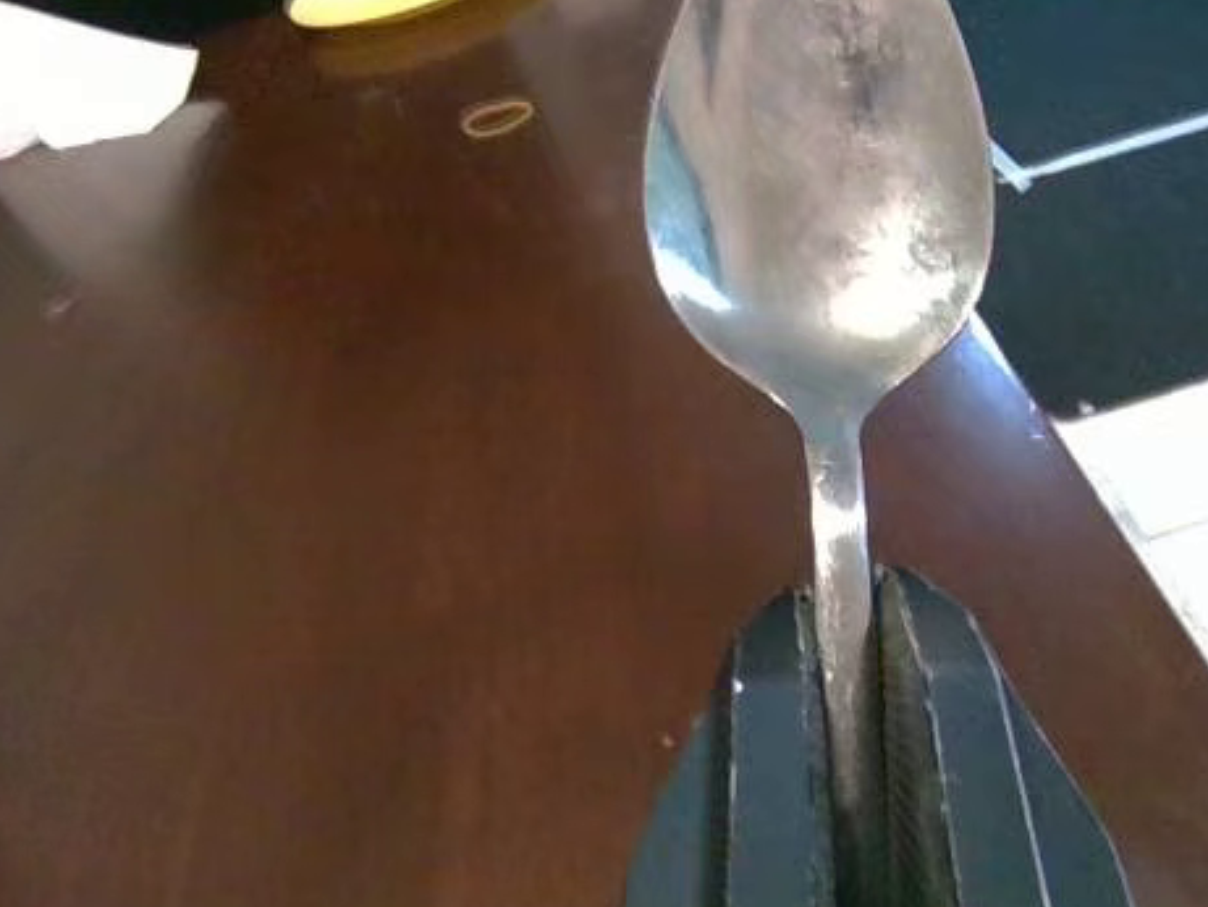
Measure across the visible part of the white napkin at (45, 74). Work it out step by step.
Physical size ≈ 8.4 cm
Endpoints: (28, 145), (59, 20)
Size in the image = sqrt((59 - 28)^2 + (145 - 20)^2) = 129 px
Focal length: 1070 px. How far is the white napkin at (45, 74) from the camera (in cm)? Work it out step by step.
Distance from the camera = focal length * physical size / size in the image = 1070 * 8.4 / 129 = 69.7 cm
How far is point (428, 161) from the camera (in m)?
0.500
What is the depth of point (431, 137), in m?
0.526
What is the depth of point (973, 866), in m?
0.069
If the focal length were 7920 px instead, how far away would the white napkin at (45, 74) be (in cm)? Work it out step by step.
Distance from the camera = focal length * physical size / size in the image = 7920 * 8.4 / 129 = 515.7 cm
